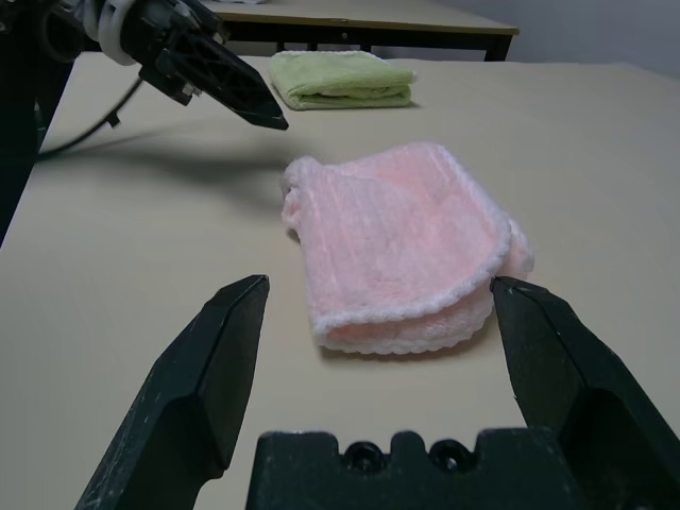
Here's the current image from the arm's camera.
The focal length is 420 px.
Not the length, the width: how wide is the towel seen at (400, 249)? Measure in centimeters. 13.3 centimeters.
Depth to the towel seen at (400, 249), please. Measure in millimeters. 246 millimeters.
